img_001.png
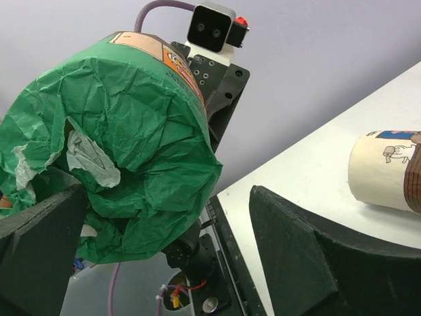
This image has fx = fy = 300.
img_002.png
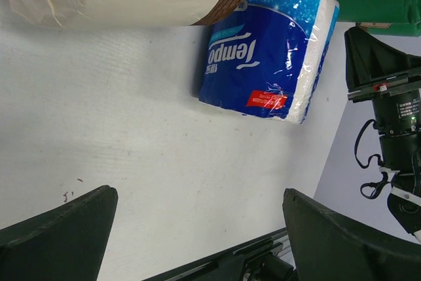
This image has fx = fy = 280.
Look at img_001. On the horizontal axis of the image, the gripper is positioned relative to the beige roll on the left.
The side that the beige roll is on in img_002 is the left.
